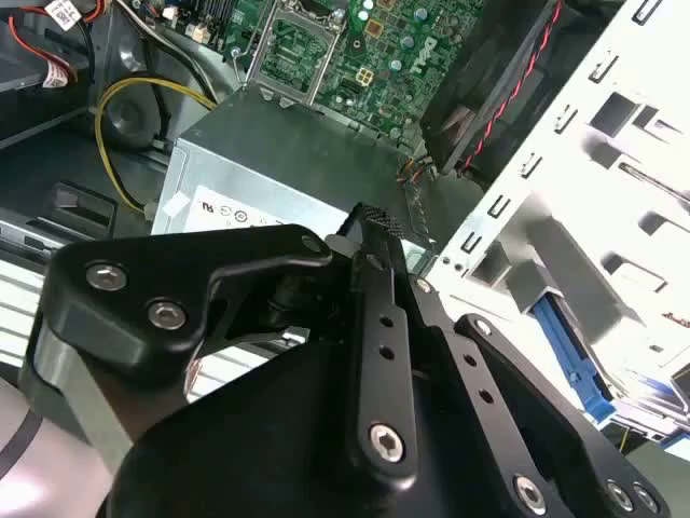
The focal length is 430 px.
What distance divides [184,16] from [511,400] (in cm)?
30.6

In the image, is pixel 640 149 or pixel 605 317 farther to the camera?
pixel 640 149

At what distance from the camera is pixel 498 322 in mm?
456

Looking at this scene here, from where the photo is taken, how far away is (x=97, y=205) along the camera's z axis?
0.231 m

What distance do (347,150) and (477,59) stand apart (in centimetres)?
10.4

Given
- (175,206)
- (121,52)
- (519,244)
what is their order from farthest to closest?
(519,244) > (121,52) > (175,206)

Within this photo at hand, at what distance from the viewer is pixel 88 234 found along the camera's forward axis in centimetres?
23.3

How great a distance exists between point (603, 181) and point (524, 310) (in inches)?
5.06

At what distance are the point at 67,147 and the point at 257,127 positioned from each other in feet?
0.529

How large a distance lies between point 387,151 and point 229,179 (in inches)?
6.44

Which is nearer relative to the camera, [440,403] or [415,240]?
[440,403]

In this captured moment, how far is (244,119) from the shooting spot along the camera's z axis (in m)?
0.255

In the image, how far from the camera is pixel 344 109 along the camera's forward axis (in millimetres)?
325

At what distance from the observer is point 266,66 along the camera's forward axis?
0.305m

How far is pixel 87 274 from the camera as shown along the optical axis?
0.232 ft

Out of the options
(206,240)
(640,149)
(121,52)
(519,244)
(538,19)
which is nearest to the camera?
(206,240)

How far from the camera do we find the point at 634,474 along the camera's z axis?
0.278 feet

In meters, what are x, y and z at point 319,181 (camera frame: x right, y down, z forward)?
(-0.013, -0.041, 0.233)

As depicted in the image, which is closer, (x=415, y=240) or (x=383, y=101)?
(x=415, y=240)

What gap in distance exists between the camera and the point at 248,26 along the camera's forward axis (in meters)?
0.298

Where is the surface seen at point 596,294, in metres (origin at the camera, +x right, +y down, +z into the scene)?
(0.174, 0.025, 0.291)

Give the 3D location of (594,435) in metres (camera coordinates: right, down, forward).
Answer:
(0.054, 0.038, 0.091)

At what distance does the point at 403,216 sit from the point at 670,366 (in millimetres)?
433
